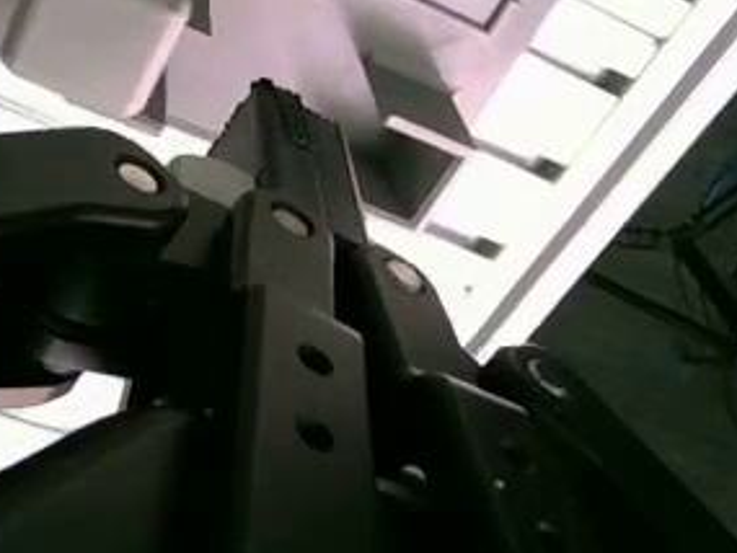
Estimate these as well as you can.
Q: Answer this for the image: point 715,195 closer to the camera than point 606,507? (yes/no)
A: No
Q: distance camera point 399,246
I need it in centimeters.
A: 40.6
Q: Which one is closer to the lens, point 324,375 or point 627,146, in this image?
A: point 324,375
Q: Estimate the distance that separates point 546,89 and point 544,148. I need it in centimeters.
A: 2.5
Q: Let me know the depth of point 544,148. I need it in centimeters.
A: 39.0
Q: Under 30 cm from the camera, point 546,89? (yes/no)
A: No
